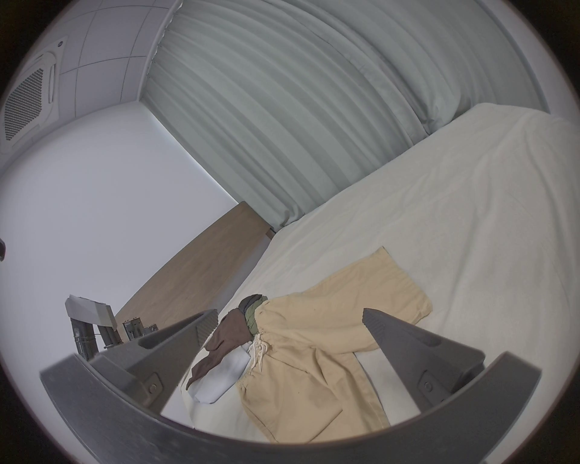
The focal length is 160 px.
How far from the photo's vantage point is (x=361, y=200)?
2.406 ft

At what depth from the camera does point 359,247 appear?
47.5 centimetres

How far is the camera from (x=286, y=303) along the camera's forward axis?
1.564 ft

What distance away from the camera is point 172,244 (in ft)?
3.29

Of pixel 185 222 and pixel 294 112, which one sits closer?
pixel 294 112

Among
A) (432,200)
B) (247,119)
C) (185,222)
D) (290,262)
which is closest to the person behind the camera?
(432,200)

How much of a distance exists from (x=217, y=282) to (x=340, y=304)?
0.95 metres

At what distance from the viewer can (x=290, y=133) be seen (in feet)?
3.35

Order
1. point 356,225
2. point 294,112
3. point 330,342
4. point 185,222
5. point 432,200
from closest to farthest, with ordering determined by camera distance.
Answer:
point 330,342, point 432,200, point 356,225, point 294,112, point 185,222

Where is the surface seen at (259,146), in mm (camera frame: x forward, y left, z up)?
(1160, 246, 699)

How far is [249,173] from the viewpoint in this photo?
1.31 meters

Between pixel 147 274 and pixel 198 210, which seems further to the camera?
pixel 198 210

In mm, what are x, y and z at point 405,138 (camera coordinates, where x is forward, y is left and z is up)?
(753, -727, 589)

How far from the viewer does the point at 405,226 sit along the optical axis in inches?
14.81

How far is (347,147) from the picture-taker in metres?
0.95

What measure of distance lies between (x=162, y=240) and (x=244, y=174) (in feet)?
2.83

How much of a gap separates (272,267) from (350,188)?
72.6cm

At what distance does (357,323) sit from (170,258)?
1201 mm

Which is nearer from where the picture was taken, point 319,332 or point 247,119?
point 319,332

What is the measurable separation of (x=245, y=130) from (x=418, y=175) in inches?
48.12

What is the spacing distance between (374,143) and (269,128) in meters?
0.74

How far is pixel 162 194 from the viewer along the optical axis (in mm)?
1084

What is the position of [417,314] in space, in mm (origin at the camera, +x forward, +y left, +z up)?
(186, -201, -128)
